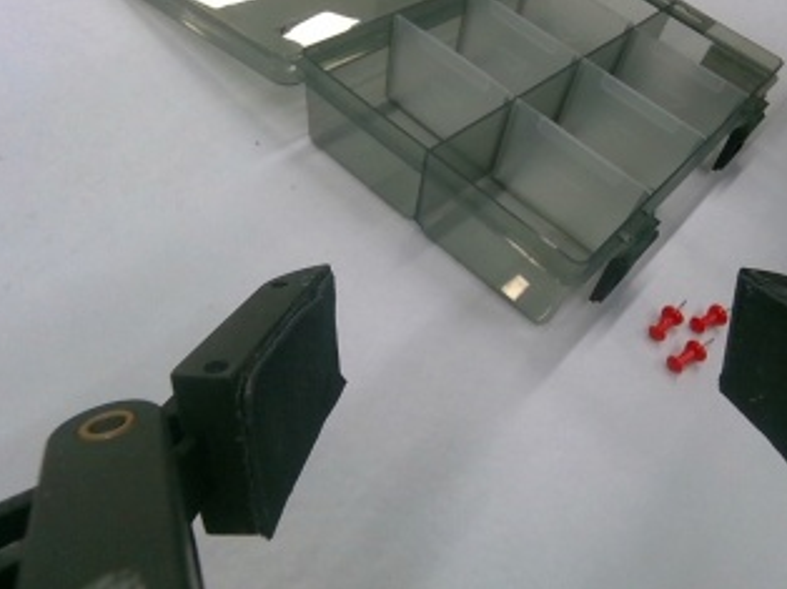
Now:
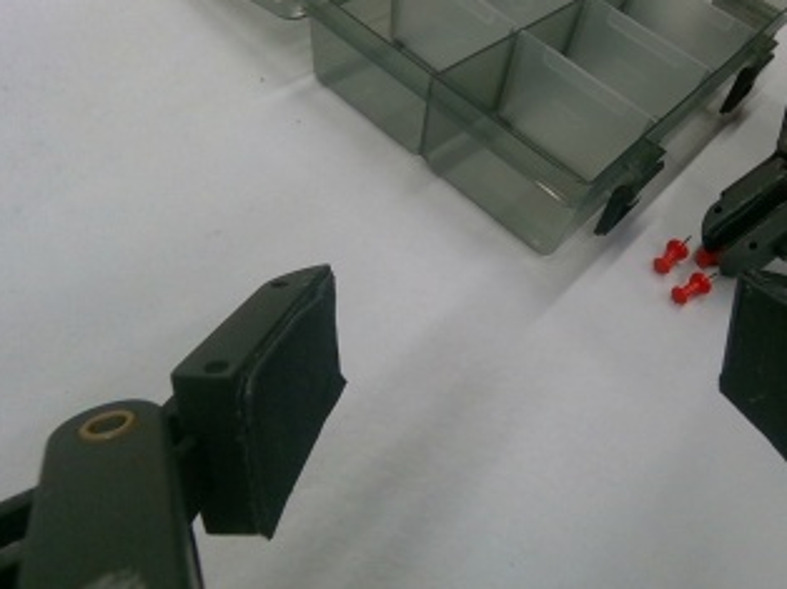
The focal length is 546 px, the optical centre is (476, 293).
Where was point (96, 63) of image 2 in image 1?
[91, 129]
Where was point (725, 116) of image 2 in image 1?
[718, 173]
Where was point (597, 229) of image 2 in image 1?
[592, 296]
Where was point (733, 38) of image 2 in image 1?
[724, 101]
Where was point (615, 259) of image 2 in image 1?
[610, 326]
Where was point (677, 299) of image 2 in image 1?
[673, 367]
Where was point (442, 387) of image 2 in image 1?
[436, 467]
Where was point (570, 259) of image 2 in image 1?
[565, 328]
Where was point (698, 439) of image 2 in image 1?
[696, 517]
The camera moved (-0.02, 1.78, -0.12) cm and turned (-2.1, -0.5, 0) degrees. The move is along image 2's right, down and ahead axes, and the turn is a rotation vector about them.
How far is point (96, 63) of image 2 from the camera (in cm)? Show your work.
In image 1: (91, 129)
Lens distortion: small
Corrected for the turn = (91, 129) rotated by (2.1, 0.5, 0) degrees = (94, 108)
Shift in y = 108 - 63 = 45 px
Pixels from centre = 108 - 293 = -185 px
Depth = (focal length · move down - pixels from centre · move ahead) / shift = (546 · 1.78 - (-185) · (-0.12)) / 45 = (971.88 - 22.2) / 45 = 949.68 / 45 = 21.1 cm
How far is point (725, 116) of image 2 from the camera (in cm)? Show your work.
In image 1: (718, 173)
Lens distortion: small
Corrected for the turn = (718, 173) rotated by (2.1, 0.5, 0) degrees = (726, 151)
Shift in y = 151 - 116 = 35 px
Pixels from centre = 151 - 293 = -142 px
Depth = (focal length · move down - pixels from centre · move ahead) / shift = (546 · 1.78 - (-142) · (-0.12)) / 35 = (971.88 - 17.04) / 35 = 954.84 / 35 = 27.3 cm
